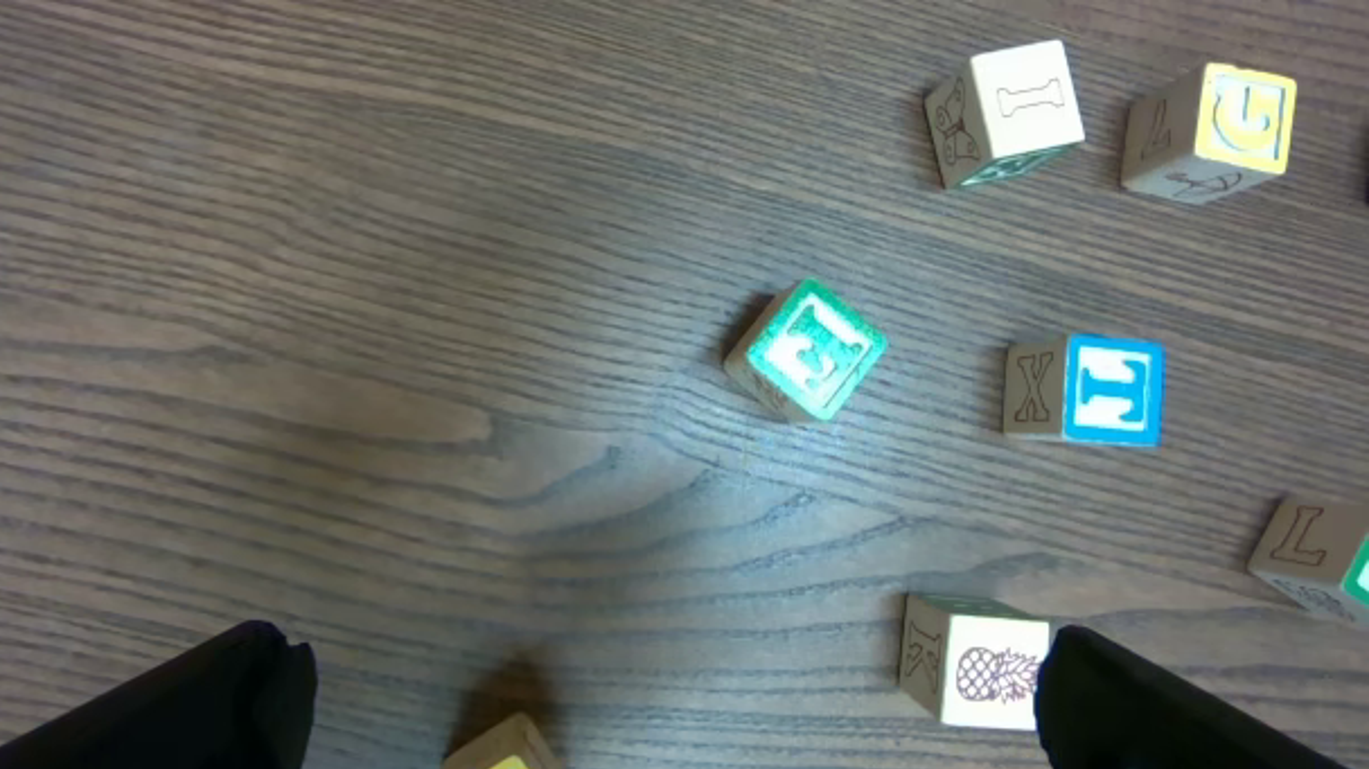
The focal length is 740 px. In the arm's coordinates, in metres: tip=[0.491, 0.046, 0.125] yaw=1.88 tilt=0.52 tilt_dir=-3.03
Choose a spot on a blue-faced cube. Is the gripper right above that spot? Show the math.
Blue-faced cube: pixel (1081, 379)
Going straight down, the gripper lands at: (600, 542)
Error right in the image ≈ 0.135 m
Error up in the image ≈ 0.049 m
Image right, in the arm's axes = (cos(yaw), sin(yaw)) = (cos(1.88), sin(1.88)) = (-0.304, 0.953)
Image up, in the arm's axes = (-sin(yaw), cos(yaw)) = (-0.953, -0.304)
Move = error right · image right + error up · image up = 0.135 · (-0.304, 0.953) + 0.049 · (-0.953, -0.304) = (-0.088, 0.114) m
Target = tip + move = (0.491, 0.046) + (-0.088, 0.114) = (0.403, 0.160) m
Distance to move = √((-0.088)² + 0.114²) = 0.144 m
Lined up (within 0.02 m)? 0.144 ≥ 0.02, so no
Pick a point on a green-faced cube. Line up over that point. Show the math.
Green-faced cube: pixel (799, 361)
Going straight down, the gripper lands at: (600, 542)
Error right in the image ≈ 0.053 m
Error up in the image ≈ 0.053 m
Image right, in the arm's axes = (cos(yaw), sin(yaw)) = (cos(1.88), sin(1.88)) = (-0.304, 0.953)
Image up, in the arm's axes = (-sin(yaw), cos(yaw)) = (-0.953, -0.304)
Move = error right · image right + error up · image up = 0.053 · (-0.304, 0.953) + 0.053 · (-0.953, -0.304) = (-0.067, 0.034) m
Target = tip + move = (0.491, 0.046) + (-0.067, 0.034) = (0.424, 0.080) m
Distance to move = √((-0.067)² + 0.034²) = 0.075 m
Lined up before moving (within 0.02 m)? 0.075 ≥ 0.02, so no
